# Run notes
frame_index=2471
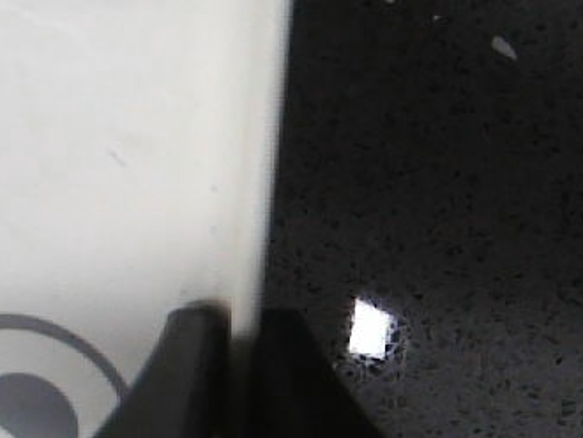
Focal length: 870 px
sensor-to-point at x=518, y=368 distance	230mm.
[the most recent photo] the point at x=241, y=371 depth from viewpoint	124mm.
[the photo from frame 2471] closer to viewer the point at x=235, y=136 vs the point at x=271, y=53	The point at x=235, y=136.
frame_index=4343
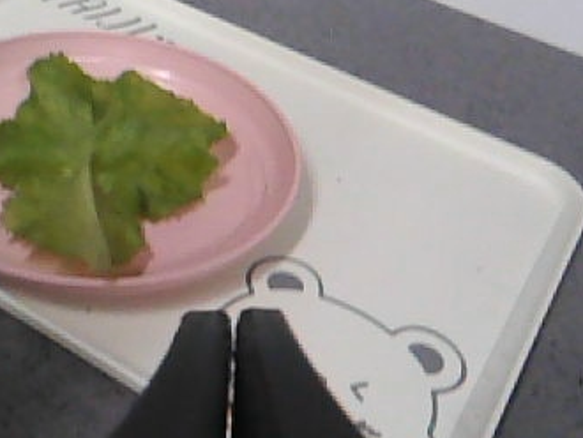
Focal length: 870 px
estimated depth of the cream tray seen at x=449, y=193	489mm.
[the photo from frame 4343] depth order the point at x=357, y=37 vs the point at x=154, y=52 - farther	The point at x=357, y=37.
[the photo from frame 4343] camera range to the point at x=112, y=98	454mm.
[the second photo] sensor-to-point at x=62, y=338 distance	348mm.
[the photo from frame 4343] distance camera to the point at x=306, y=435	87mm.
